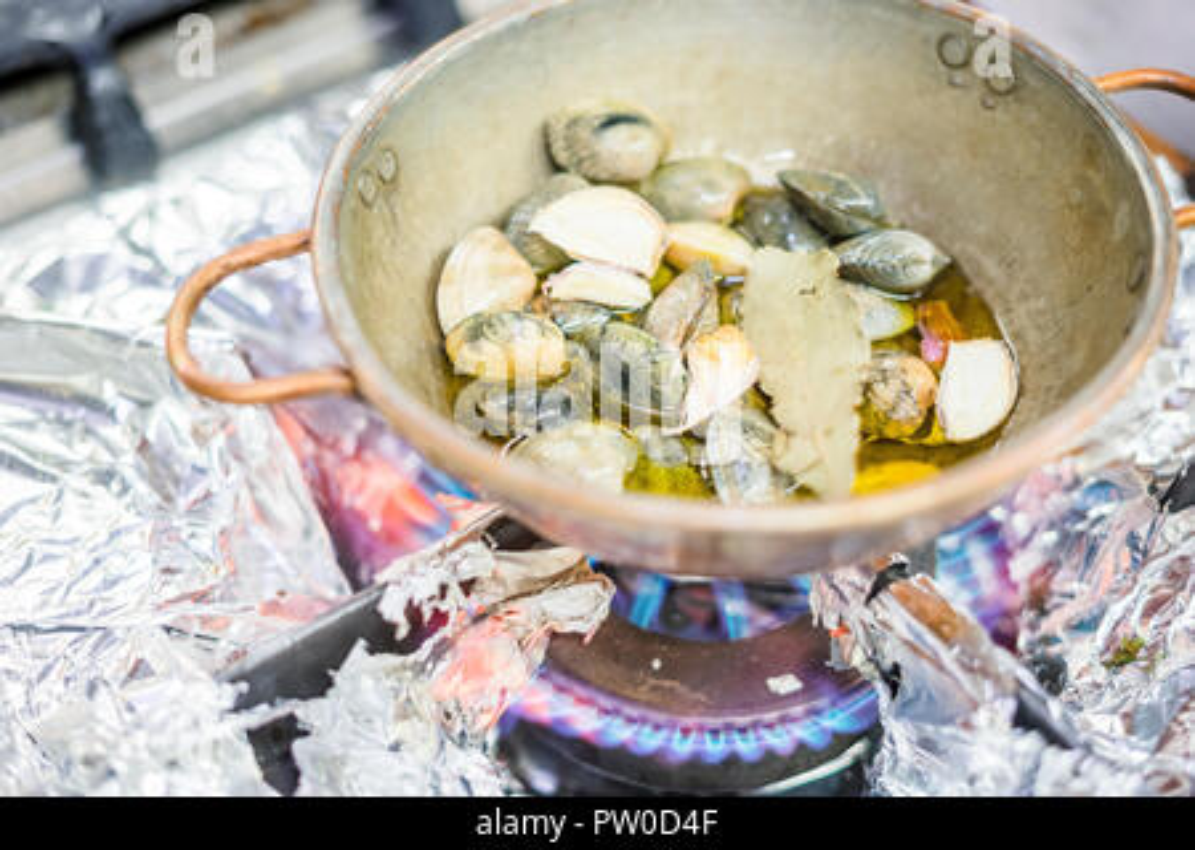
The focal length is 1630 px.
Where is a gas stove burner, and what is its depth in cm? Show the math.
Location: (694, 699)
Edge pixels: (508, 713), (869, 689)
Size in the image = √((869 − 508)² + (713 − 689)²) = 362 px
Real size ≈ 11.1 cm
Depth = focal length × real size ÷ size in the image = 1630 × 11.1 ÷ 362 = 50.0 cm
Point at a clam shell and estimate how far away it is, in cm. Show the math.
Location: (606, 229)
Edge pixels: (537, 213), (665, 243)
Size in the image = √((665 − 537)² + (243 − 213)²) = 131 px
Real size ≈ 4.0 cm
Depth = focal length × real size ÷ size in the image = 1630 × 4.0 ÷ 131 = 49.8 cm
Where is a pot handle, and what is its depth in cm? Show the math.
Location: (250, 386)
Edge pixels: (211, 261), (272, 402)
Size in the image = √((272 − 211)² + (402 − 261)²) = 154 px
Real size ≈ 4.0 cm
Depth = focal length × real size ÷ size in the image = 1630 × 4.0 ÷ 154 = 42.3 cm
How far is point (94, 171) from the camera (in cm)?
62.9
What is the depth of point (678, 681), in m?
0.499
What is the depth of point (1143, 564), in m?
0.519
